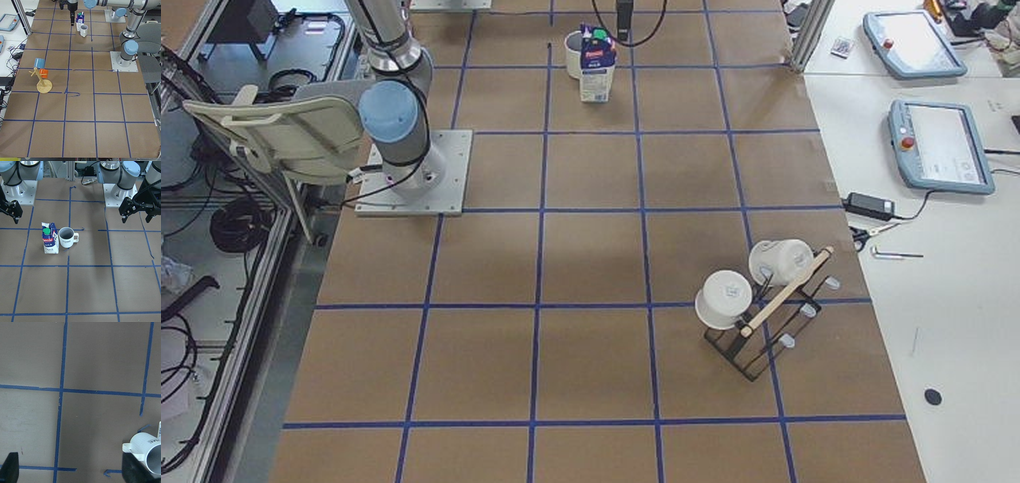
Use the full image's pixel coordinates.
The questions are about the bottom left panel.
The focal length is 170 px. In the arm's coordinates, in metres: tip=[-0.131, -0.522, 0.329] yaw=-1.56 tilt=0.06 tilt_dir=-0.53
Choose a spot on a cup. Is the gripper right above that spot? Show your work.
Cup: at (157, 457)
Spot straight below the gripper: (57, 408)
Gap right in the picture ≈ 0.275 m
Gap up in the picture ≈ -0.139 m
Picture right, in the arm's axes = (cos(yaw), sin(yaw)) = (cos(-1.56), sin(-1.56)) = (0.011, -1.000)
Picture up, in the arm's axes = (-sin(yaw), cos(yaw)) = (1.000, 0.011)
Move = gap right · picture right + gap up · picture up = 0.275 · (0.011, -1.000) + (-0.139) · (1.000, 0.011) = (-0.136, -0.277) m
Goal = tip + move = (-0.131, -0.522) + (-0.136, -0.277) = (-0.267, -0.799) m
Distance to move = √((-0.136)² + (-0.277)²) = 0.309 m
Lined up (within 0.02 m)? 0.309 ≥ 0.02, so no
